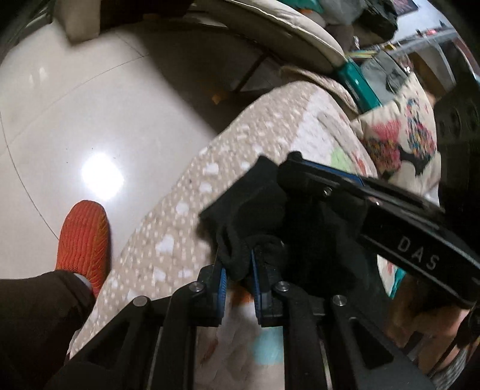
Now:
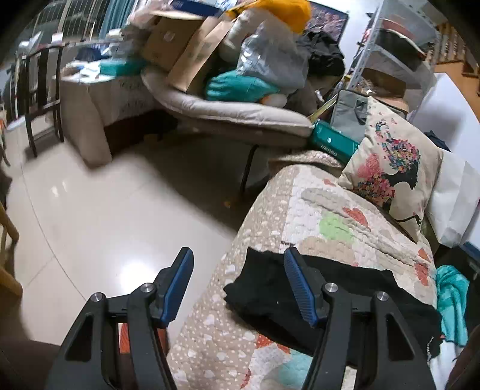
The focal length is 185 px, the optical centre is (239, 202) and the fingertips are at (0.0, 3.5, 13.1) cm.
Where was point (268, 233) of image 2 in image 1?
[272, 138]
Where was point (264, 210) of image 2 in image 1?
[270, 111]
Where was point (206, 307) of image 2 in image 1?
[163, 221]
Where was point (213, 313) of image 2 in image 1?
[173, 234]
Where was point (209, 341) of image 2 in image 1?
[160, 283]
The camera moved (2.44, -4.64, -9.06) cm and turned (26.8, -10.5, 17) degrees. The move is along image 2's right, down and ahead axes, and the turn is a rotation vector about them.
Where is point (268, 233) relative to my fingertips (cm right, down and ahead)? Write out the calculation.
Same point in image 1: (272, 138)
Lens distortion: small
Corrected for the turn = (272, 138) rotated by (-26.8, 10.5, -17) degrees = (298, 214)
Disparity in x = 298 - 268 = 30 px
Pixels from centre = 298 - 239 = 59 px
Depth = (focal length * move right - pixels from centre * move ahead) / disparity = (185 * 2.44 - 59 * (-9.06)) / 30 = (451.4 - (-534.54)) / 30 = 985.94 / 30 = 32.9 cm
Right of the camera ~ 5.2 cm
Down from the camera ~ 5.7 cm
Offset = (right, down, depth) - fingertips = (5.2, 5.7, 32.9) - (0.0, 3.5, 13.1) = (5.2, 2.2, 19.8) cm
Between the fingers? no
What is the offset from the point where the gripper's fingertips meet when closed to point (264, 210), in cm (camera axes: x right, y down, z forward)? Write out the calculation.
Same point in image 1: (270, 111)
Lens distortion: large, but it has little effect on this depth
Corrected for the turn = (270, 111) rotated by (-26.8, 10.5, -17) degrees = (287, 192)
Disparity in x = 287 - 264 = 23 px
Pixels from centre = 287 - 239 = 48 px
Depth = (focal length * move right - pixels from centre * move ahead) / disparity = (185 * 2.44 - 48 * (-9.06)) / 23 = (451.4 - (-434.88)) / 23 = 886.28 / 23 = 38.5 cm
Right of the camera = (x - centre x) * depth / focal length = (264 - 239) * 38.5 / 185 = 5.2 cm
Down from the camera = (y - centre y) * depth / focal length = (210 - 202) * 38.5 / 185 = 1.7 cm
Offset = (right, down, depth) - fingertips = (5.2, 1.7, 38.5) - (0.0, 3.5, 13.1) = (5.2, -1.8, 25.4) cm
Between the fingers? no
